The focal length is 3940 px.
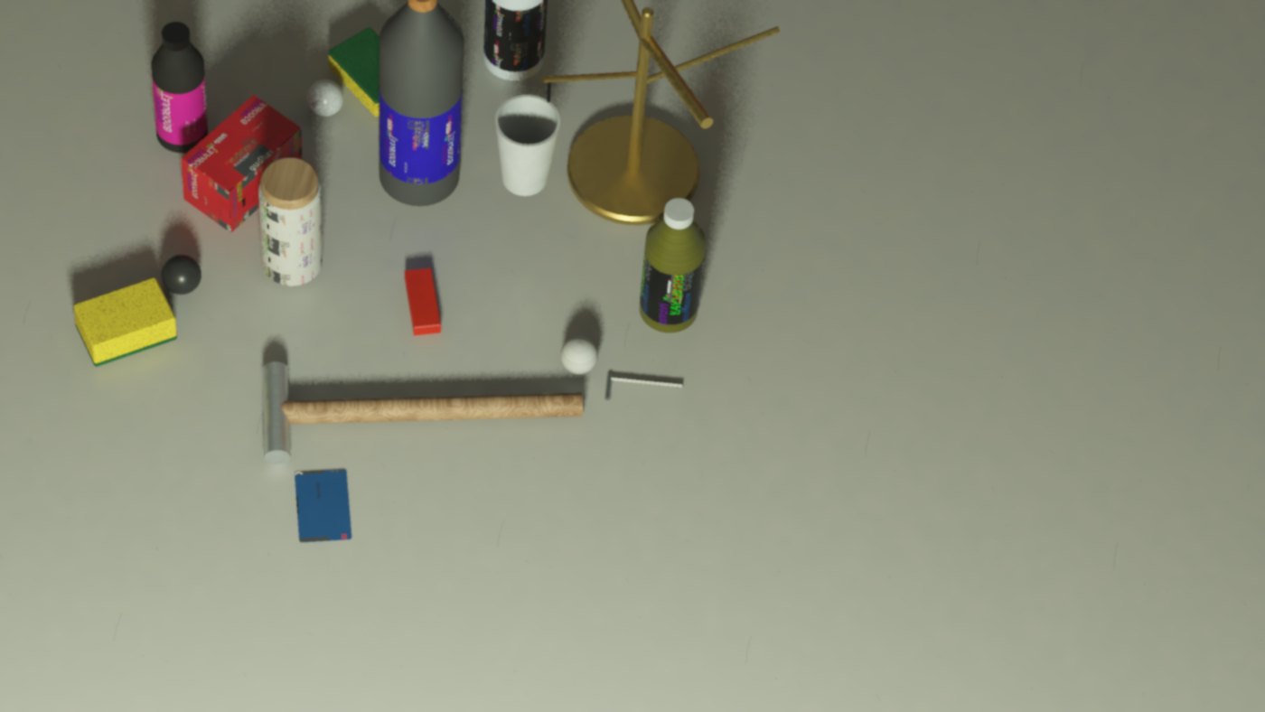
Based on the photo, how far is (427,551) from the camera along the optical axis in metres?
4.023

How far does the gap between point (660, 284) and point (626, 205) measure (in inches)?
6.75

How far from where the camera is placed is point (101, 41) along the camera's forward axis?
4374mm

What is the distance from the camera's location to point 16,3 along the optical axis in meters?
4.398

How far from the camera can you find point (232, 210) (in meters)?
4.207

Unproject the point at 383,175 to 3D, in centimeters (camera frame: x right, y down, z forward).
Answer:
(-26.9, -19.5, 426.2)

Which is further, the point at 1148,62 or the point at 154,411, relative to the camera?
the point at 1148,62

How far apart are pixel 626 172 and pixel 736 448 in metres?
0.365

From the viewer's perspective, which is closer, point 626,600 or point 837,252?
point 626,600

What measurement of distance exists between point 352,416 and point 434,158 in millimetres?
306

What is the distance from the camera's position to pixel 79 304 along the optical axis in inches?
162.44

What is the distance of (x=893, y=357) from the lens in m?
4.192

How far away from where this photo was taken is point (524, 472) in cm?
408.4

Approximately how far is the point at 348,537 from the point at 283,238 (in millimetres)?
332

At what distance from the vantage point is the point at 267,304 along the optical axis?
13.732 ft

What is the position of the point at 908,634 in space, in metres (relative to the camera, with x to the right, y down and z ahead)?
(0.280, 0.283, 3.999)
